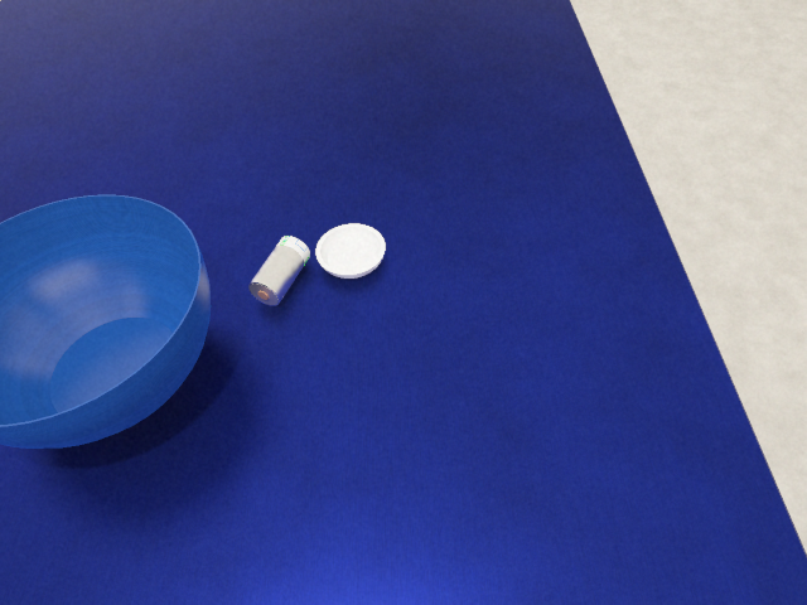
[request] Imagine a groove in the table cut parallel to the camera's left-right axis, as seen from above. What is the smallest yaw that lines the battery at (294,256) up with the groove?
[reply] around 68 degrees
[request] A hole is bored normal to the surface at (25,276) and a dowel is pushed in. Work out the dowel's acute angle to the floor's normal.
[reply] around 67 degrees
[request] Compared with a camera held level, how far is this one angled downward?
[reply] around 52 degrees
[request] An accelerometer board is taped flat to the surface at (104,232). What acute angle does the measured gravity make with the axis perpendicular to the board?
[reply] around 75 degrees
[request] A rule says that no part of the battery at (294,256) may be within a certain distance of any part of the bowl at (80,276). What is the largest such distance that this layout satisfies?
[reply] around 3.8 cm
